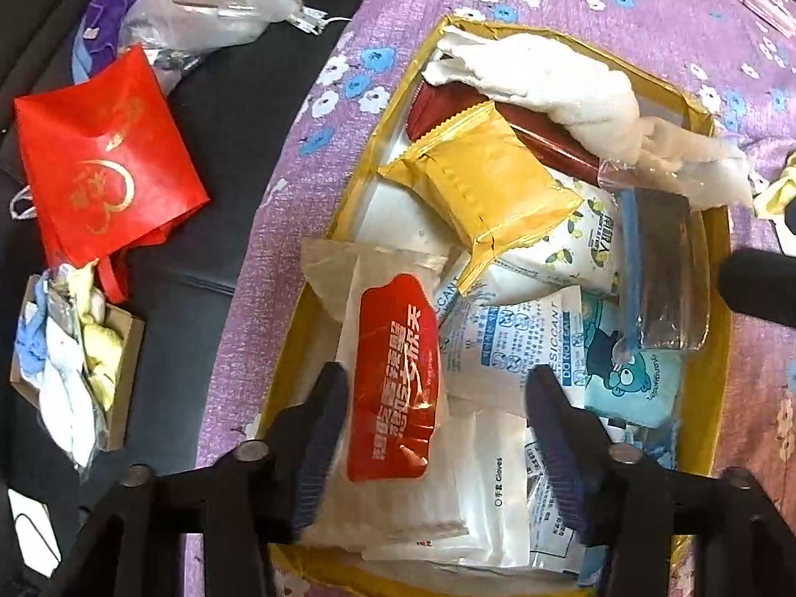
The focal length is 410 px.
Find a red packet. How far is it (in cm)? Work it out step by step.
Pixel: (396, 373)
Edges: (389, 480), (402, 272)
Size in pixels = sqrt((402 - 389)^2 + (480 - 272)^2) = 208 px
Actual size ≈ 7.7 cm
Depth = focal length * actual size / size in pixels = 410 * 7.7 / 208 = 15.2 cm
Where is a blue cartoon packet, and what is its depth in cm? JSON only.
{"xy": [628, 373], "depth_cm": 17.5}
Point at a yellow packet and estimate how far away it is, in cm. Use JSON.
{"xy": [487, 180], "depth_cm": 16.4}
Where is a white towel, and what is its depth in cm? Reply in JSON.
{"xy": [576, 98], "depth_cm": 17.2}
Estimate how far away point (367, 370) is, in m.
0.136
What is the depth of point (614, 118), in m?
0.172
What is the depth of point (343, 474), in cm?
12.3
